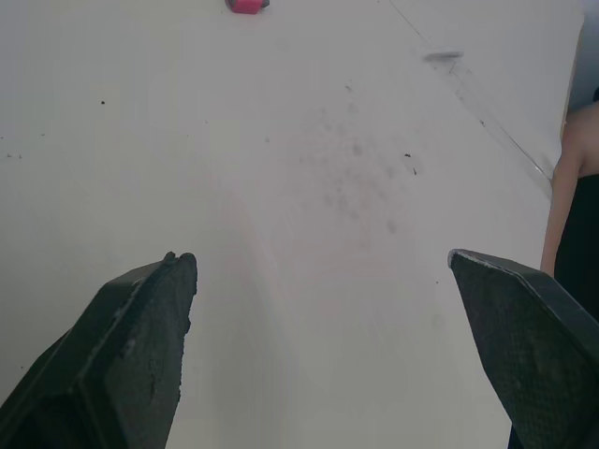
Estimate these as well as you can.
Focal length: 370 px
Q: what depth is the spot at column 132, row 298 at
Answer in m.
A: around 0.067 m
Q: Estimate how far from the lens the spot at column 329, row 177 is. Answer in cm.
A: around 18.6 cm
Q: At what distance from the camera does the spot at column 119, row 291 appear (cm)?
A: around 6.9 cm
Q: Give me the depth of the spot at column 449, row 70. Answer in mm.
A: around 274 mm
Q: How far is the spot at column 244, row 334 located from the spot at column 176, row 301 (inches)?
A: around 2.1 in
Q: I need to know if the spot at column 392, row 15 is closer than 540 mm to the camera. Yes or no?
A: yes
